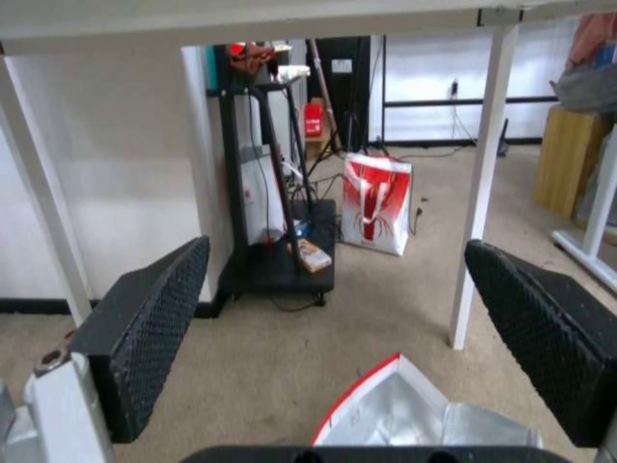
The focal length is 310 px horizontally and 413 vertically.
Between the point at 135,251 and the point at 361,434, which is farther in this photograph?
the point at 135,251

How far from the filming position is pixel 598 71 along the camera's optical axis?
1397 mm

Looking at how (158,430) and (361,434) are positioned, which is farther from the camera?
(158,430)

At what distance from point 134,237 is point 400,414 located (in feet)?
2.899

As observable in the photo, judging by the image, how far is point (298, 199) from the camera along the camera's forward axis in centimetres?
159.5

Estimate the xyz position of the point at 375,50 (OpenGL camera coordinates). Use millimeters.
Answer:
(542, 1150, -2594)

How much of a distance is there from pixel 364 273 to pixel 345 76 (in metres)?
1.759

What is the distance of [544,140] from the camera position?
5.536 feet

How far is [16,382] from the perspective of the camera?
87.9 cm

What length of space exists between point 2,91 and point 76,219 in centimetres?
31.5

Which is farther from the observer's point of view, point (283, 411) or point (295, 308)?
point (295, 308)

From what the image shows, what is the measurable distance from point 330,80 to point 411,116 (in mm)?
761

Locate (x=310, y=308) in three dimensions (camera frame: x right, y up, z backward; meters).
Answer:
(0.002, -0.193, -1.080)

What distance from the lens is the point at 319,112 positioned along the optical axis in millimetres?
2460

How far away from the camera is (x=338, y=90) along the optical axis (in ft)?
8.694

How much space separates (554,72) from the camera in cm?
256.7

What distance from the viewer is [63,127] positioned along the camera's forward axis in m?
0.885

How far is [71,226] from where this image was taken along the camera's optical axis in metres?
0.983

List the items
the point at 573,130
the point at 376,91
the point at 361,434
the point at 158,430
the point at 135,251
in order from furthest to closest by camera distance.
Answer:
the point at 376,91
the point at 573,130
the point at 135,251
the point at 158,430
the point at 361,434

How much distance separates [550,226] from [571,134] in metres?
0.359

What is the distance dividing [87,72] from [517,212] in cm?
191.2

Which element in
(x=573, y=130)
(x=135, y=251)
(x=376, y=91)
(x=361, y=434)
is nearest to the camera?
(x=361, y=434)

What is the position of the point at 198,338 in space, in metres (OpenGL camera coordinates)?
(-0.354, -0.249, -0.985)
